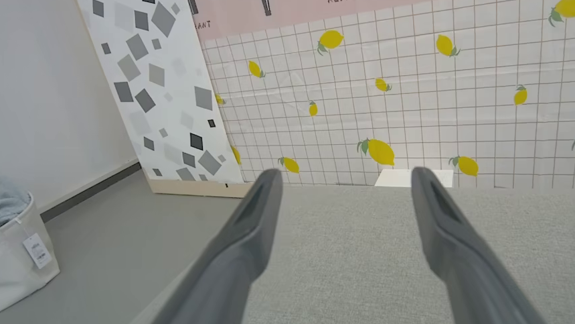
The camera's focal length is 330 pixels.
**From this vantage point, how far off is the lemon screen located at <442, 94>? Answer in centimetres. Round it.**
Roughly 87 centimetres

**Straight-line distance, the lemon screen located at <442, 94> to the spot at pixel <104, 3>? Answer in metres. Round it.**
Roughly 1.24 metres

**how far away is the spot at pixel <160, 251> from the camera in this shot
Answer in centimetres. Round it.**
Roughly 120 centimetres

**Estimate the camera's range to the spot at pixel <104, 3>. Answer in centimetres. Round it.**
Roughly 127 centimetres

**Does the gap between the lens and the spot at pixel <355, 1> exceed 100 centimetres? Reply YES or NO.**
NO

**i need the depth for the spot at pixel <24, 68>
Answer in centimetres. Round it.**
Roughly 156 centimetres

